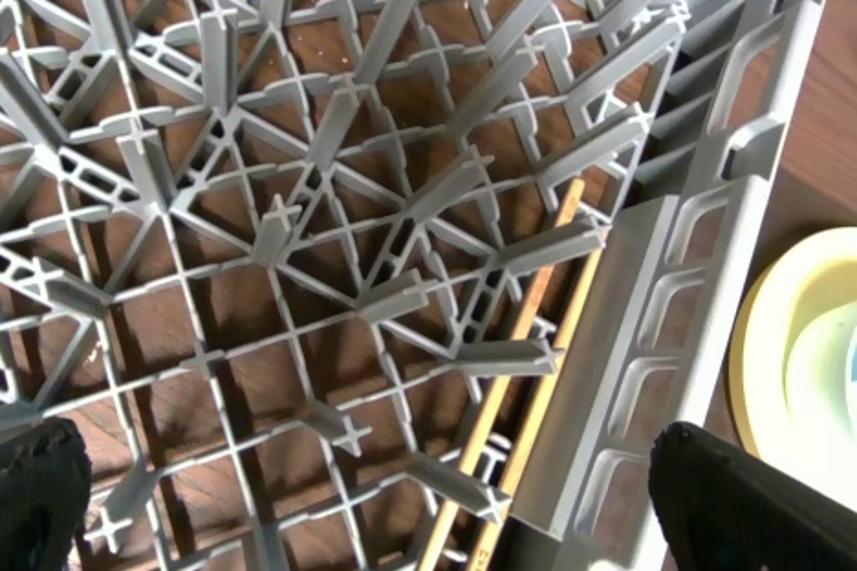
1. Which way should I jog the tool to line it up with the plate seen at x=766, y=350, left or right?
Right
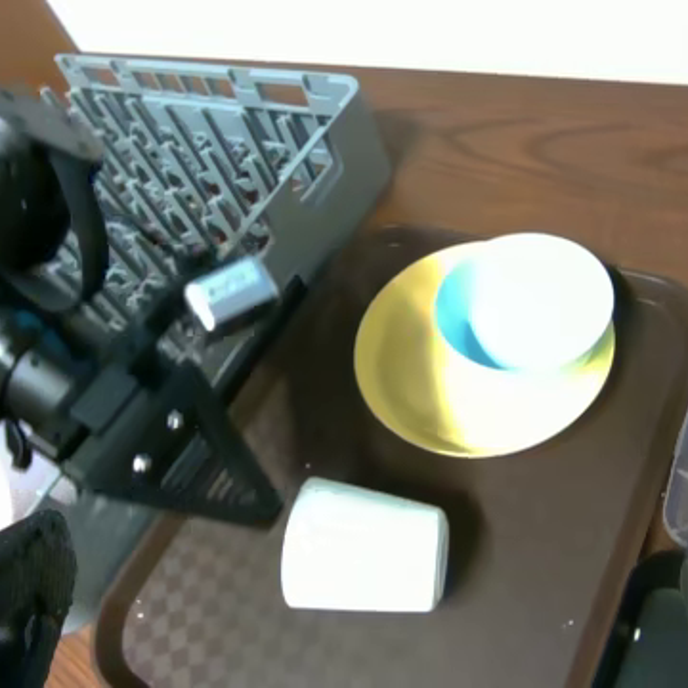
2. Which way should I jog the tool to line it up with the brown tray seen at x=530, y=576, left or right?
Right
